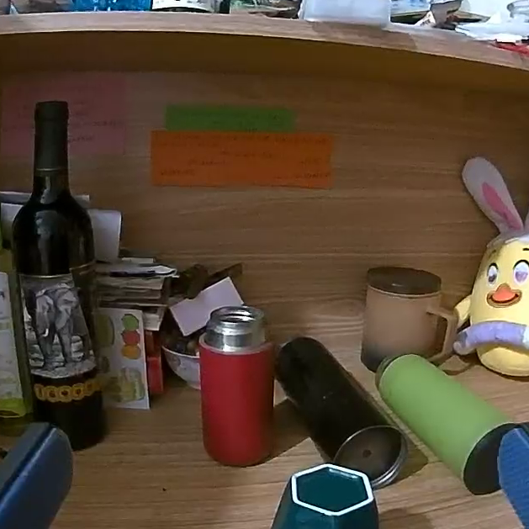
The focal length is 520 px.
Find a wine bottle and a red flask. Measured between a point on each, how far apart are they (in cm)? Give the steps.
Wine bottle: pixel (50, 232), depth ≈ 37.4 cm
Red flask: pixel (233, 349), depth ≈ 39.2 cm
Offset across the image ≈ 17.0 cm
Depth offset = 39.2 - 37.4 = 1.8 cm
Straight-line distance = sqrt(offset across the image^2 + depth offset^2) = sqrt(17.0^2 + 1.8^2) = 17.1 cm
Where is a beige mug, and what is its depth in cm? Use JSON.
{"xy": [405, 308], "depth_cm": 56.8}
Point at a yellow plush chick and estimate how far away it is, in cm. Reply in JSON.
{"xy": [527, 296], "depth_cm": 55.0}
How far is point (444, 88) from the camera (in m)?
0.60
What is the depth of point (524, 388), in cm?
56.5
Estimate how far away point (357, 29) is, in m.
0.35
